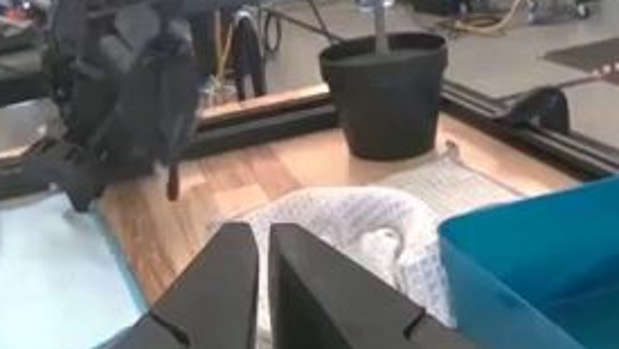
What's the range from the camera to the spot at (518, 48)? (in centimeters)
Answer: 431.9 cm
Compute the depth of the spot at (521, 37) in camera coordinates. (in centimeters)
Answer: 451.9 cm
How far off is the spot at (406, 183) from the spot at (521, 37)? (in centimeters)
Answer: 412.4 cm
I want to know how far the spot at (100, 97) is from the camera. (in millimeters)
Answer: 594 mm
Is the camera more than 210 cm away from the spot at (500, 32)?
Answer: Yes
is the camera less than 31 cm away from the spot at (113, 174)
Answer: No
